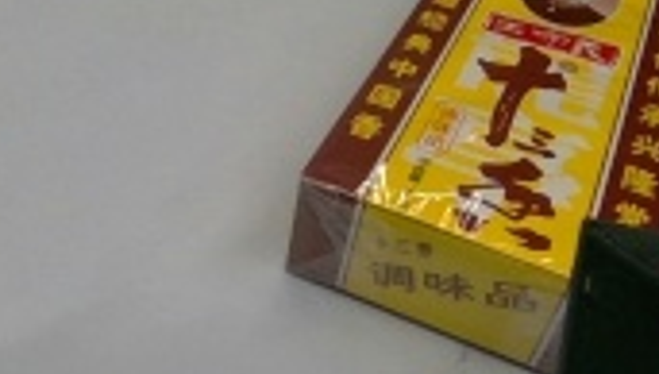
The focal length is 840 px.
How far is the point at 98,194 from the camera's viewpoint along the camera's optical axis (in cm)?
16.8

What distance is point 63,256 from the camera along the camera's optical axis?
15.4 centimetres

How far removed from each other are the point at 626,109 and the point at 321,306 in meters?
0.071

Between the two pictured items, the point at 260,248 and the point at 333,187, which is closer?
the point at 333,187

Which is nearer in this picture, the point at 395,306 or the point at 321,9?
the point at 395,306

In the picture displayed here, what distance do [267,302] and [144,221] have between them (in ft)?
0.101

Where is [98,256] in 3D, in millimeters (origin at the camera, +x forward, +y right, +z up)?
(156, -44, -13)

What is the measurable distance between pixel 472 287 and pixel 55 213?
81mm

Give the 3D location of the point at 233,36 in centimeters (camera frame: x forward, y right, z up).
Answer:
(21.9, -2.6, 3.9)

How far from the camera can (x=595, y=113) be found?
0.172m

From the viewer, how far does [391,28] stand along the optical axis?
23.3 centimetres

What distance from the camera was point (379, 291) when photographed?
0.153 metres

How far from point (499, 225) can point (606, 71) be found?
2.30 inches

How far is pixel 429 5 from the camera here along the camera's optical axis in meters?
0.195

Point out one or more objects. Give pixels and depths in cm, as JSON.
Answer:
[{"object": "box", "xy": [495, 144], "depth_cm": 15.9}]

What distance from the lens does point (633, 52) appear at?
0.629ft

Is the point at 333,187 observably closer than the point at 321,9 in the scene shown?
Yes

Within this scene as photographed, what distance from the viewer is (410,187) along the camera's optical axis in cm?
14.7
